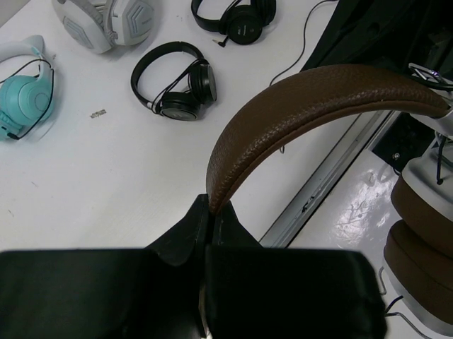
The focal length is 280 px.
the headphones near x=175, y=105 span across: 14.2 cm
